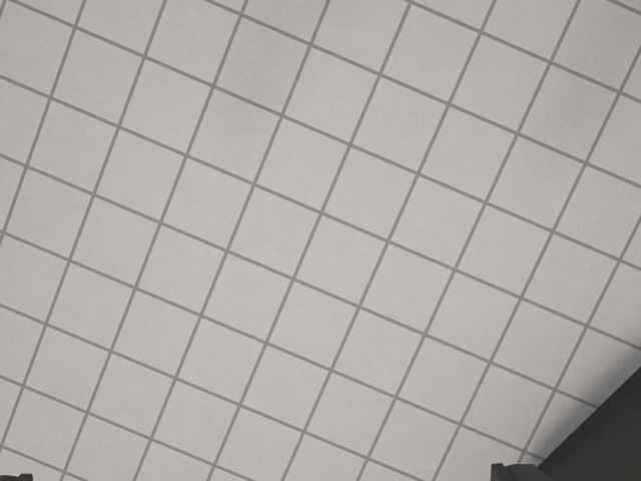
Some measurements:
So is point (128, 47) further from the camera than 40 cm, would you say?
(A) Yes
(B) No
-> B
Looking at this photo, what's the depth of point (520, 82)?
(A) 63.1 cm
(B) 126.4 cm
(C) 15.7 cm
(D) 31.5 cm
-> C
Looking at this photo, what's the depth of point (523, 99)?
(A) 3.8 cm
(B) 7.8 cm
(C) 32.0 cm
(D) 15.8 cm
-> D
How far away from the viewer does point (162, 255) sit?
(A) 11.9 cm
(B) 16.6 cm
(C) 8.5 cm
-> B
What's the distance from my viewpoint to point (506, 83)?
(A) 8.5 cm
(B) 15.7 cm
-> B
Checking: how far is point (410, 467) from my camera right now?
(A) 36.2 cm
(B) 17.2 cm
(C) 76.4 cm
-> B
